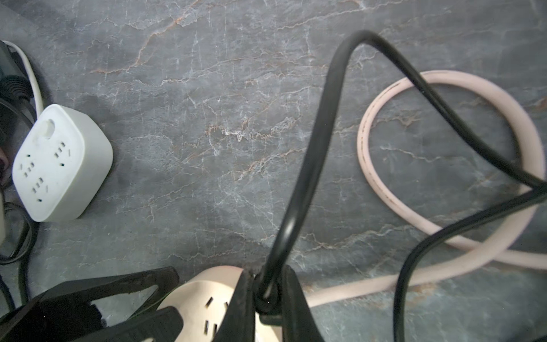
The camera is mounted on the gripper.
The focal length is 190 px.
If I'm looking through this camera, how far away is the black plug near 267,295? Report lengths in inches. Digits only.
3.0
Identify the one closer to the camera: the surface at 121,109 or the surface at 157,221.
surface at 157,221
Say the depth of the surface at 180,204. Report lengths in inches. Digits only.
6.9
